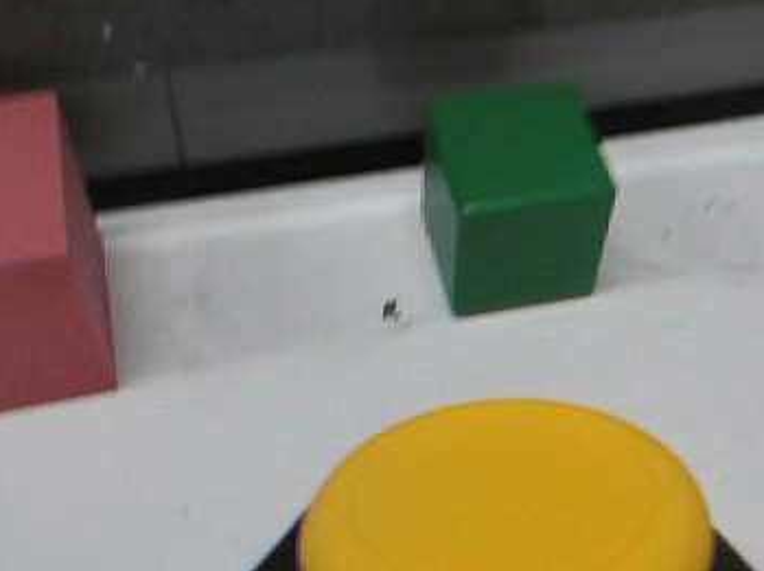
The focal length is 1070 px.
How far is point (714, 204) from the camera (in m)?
0.38
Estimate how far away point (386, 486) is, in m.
0.10
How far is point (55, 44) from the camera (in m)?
0.30
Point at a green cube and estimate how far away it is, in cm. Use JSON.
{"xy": [517, 184], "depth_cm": 31.1}
